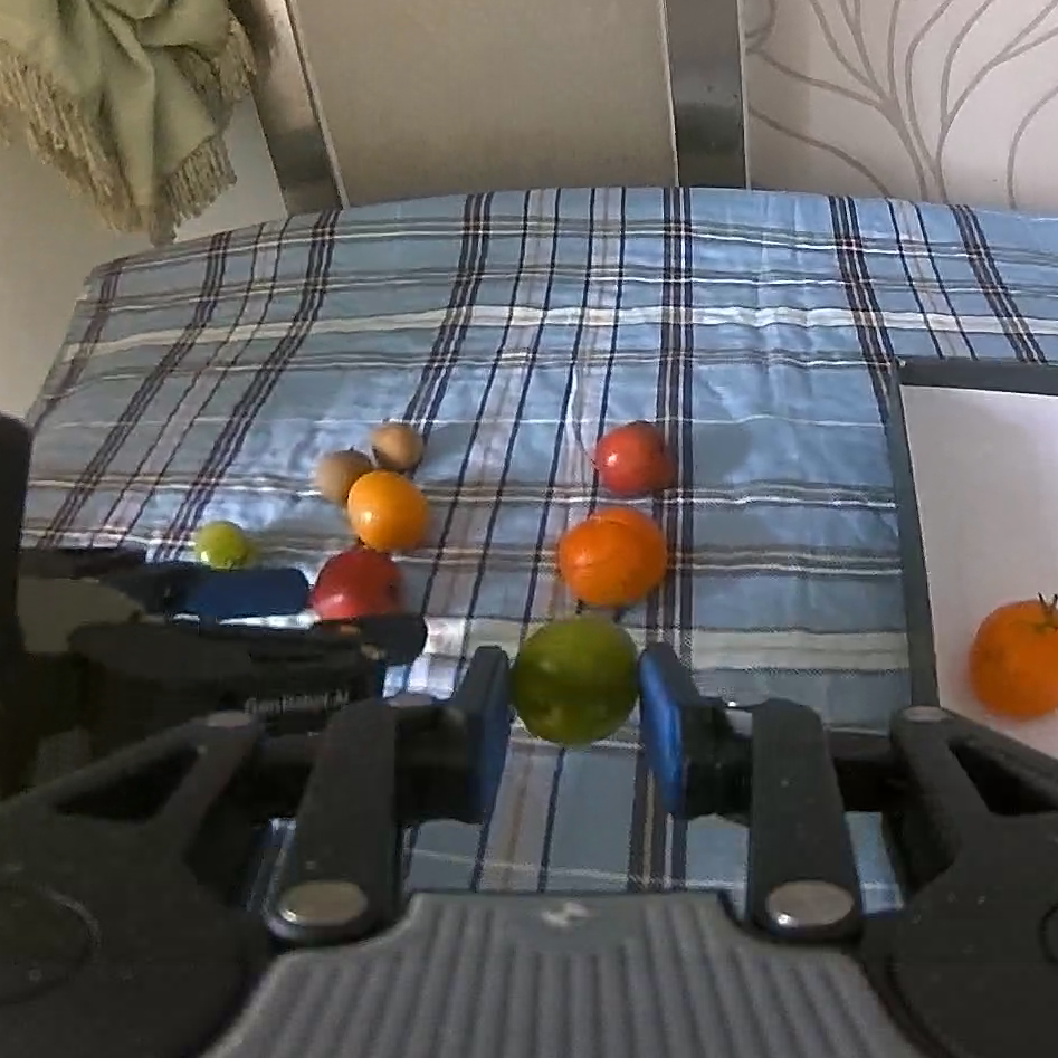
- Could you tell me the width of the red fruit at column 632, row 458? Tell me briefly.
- Looks like 0.030 meters.
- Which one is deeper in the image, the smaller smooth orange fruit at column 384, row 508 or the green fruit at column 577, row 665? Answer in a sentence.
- I'd go with the smaller smooth orange fruit.
